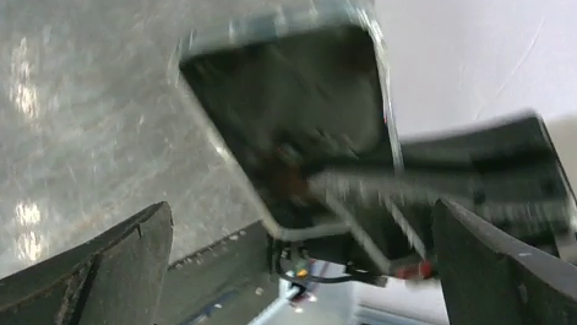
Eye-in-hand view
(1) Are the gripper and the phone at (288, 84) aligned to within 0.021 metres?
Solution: Yes
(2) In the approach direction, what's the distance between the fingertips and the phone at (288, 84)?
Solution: I'd say 4.4 centimetres.
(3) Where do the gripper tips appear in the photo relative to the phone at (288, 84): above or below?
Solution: The gripper tips appear below the phone at (288, 84) in the photo.
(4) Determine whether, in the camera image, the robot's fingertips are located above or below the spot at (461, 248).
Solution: The robot's fingertips appear above the spot at (461, 248) in the camera image.
